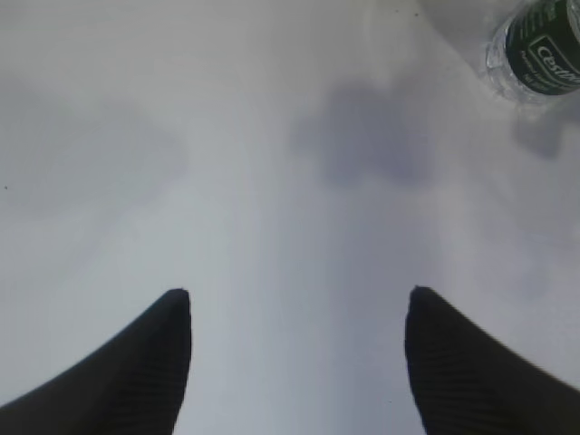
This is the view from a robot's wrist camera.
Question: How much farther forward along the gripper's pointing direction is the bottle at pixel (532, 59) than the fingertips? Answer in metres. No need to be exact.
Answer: 0.16 m

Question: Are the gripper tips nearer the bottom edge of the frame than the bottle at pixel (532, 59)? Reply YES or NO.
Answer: YES

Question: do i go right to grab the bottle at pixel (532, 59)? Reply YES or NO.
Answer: YES

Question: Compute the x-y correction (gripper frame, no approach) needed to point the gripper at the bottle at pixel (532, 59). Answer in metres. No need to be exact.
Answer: right by 0.13 m / up by 0.06 m

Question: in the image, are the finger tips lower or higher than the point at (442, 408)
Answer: higher

